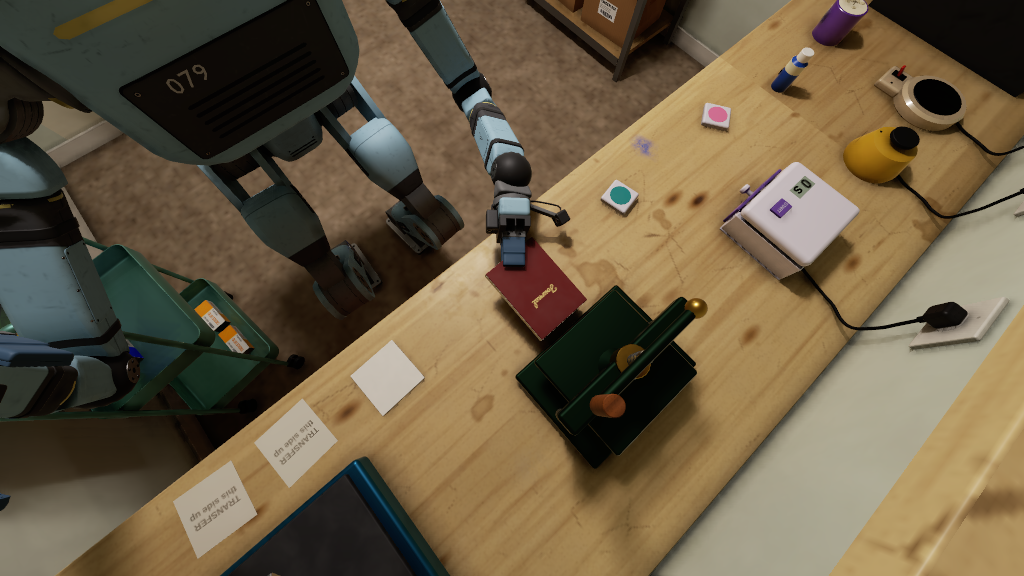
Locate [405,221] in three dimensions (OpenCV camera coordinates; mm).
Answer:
(-355, -222, 1209)

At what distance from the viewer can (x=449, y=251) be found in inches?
62.72

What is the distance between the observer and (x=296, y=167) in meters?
1.713

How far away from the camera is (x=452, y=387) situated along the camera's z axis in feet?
2.129

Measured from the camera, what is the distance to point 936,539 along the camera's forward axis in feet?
0.329

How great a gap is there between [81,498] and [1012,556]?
1.498m

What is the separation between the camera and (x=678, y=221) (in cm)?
75.5

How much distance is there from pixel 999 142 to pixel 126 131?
5.546ft

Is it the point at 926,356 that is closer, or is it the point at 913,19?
the point at 926,356

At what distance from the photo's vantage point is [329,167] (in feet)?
5.628

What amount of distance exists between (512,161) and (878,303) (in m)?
0.759

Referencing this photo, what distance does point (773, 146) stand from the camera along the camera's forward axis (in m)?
0.814

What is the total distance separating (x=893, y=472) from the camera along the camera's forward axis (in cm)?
41.0

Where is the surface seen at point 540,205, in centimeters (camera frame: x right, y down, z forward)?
(6.0, -17.3, 76.2)

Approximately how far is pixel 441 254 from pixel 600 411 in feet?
4.260

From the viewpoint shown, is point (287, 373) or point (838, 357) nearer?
point (838, 357)

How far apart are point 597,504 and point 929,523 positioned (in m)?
0.570

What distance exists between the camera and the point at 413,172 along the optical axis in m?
1.030

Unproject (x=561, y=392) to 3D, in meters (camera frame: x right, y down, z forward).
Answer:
(0.078, 0.165, 0.574)

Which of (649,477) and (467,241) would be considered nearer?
(649,477)

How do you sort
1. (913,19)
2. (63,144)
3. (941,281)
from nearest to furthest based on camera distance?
1. (941,281)
2. (913,19)
3. (63,144)

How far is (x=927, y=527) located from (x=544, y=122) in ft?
6.318

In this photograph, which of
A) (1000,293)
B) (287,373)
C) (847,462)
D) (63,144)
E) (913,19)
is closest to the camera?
(847,462)
